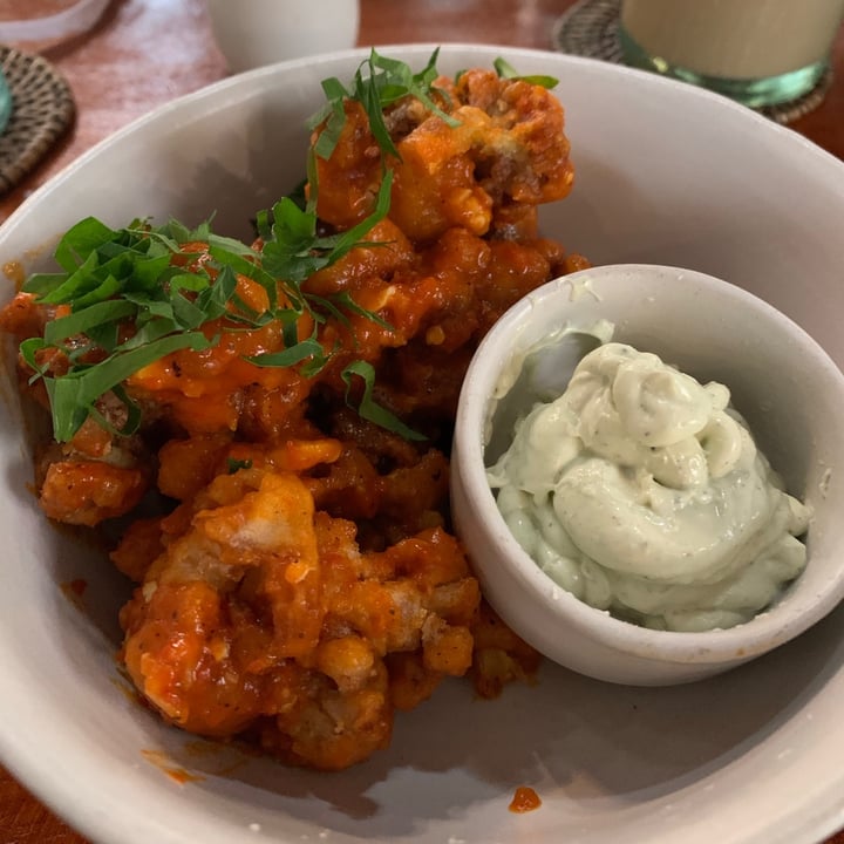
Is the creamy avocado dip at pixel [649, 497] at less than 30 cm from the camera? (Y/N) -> Y
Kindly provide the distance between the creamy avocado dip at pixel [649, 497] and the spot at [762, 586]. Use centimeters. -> 2.4
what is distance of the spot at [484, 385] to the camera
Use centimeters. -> 22.5
